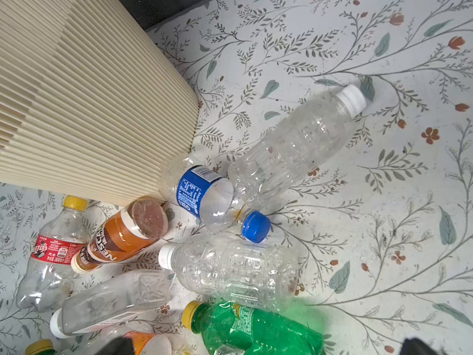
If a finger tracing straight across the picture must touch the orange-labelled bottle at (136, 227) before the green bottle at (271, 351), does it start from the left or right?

left

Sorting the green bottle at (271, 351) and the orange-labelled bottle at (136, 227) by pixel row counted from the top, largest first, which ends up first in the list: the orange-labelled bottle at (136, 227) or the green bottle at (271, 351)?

the green bottle

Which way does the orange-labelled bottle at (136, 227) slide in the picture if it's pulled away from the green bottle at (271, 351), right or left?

left

